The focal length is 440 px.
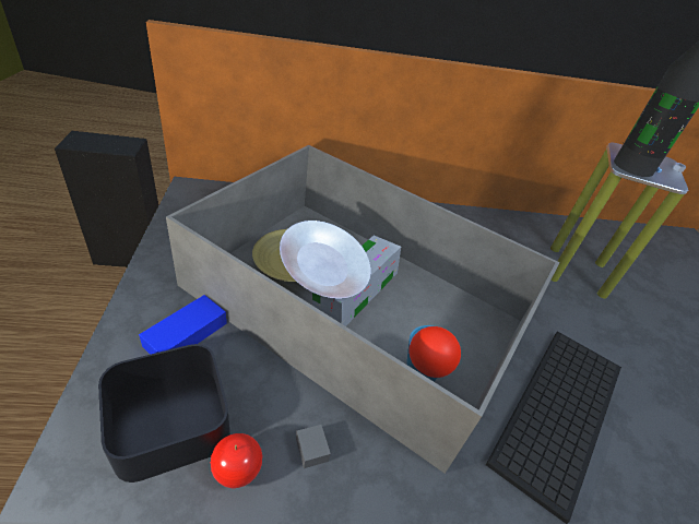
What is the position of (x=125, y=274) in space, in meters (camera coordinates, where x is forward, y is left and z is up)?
(0.890, 0.450, -0.025)

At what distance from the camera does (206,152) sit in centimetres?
112.7

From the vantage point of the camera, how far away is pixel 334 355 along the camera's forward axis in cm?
68.8

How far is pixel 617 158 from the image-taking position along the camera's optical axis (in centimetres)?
88.2

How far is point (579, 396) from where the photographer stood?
796 millimetres

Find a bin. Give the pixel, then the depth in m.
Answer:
(162, 412), 0.686 m

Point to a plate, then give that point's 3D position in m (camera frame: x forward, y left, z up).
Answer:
[324, 259], at (0.852, 0.047, 0.005)

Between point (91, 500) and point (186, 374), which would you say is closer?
point (91, 500)

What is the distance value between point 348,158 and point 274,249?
330 mm

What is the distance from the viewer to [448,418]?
60.5 cm

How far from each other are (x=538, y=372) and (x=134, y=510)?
692mm

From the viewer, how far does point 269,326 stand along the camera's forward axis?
0.760 meters

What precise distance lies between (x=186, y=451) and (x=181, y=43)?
2.690 feet

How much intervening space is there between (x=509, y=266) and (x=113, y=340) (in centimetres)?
75.2

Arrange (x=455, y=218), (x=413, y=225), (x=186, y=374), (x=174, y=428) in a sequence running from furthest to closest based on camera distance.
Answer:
(x=413, y=225)
(x=455, y=218)
(x=186, y=374)
(x=174, y=428)

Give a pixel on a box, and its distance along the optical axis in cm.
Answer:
(185, 326), 77.2 cm

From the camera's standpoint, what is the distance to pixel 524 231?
1.197 metres

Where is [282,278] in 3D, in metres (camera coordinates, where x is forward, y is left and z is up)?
(0.905, 0.137, -0.035)

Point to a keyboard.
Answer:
[556, 426]

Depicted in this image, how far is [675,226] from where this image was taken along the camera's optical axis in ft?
4.354
